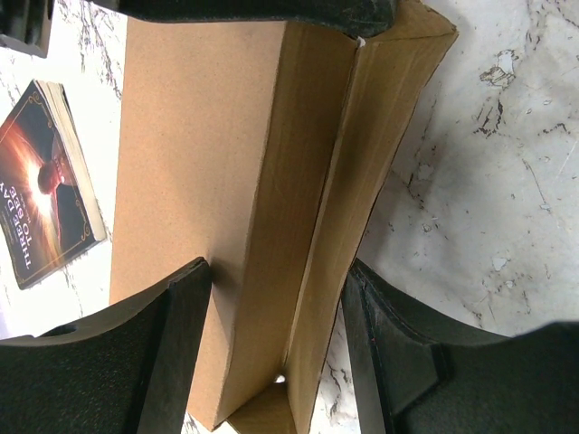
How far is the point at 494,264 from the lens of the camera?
0.13 m

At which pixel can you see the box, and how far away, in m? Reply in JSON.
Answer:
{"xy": [208, 136], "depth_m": 0.133}

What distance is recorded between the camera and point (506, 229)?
12.9cm

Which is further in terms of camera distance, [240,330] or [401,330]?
[240,330]

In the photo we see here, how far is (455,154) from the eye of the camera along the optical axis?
135 mm

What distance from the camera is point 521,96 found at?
12.1 centimetres

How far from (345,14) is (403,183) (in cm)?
7.1

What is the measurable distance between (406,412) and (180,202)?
114mm

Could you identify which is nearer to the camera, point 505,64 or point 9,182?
point 505,64

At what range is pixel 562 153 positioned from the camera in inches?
4.59

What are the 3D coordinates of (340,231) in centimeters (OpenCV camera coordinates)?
(1.9, 0.4, 14.1)

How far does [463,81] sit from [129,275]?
169mm

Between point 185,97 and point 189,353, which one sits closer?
point 189,353

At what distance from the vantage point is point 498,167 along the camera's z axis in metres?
0.13

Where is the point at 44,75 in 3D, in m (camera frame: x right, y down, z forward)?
(-0.230, -0.136, 0.325)

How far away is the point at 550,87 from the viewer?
4.57 inches

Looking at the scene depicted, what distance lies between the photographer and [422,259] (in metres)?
0.15

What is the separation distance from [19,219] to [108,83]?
0.21 m
